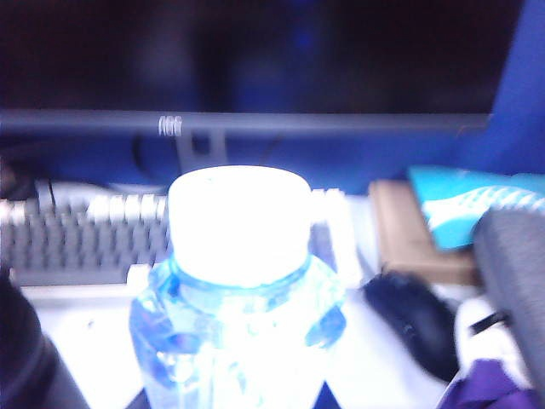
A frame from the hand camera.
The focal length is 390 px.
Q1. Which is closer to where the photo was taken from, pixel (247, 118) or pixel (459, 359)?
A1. Pixel (459, 359).

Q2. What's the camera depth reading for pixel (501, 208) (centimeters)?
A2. Roughly 36.3 cm.

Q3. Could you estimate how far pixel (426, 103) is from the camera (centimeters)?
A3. Roughly 36.4 cm.

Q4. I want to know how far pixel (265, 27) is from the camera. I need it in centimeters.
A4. Roughly 33.1 cm.

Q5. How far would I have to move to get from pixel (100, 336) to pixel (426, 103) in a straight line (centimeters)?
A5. Roughly 39.1 cm.

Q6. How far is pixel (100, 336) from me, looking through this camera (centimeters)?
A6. Roughly 39.1 cm.

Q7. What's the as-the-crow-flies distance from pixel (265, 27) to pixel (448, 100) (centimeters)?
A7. Roughly 18.0 cm.

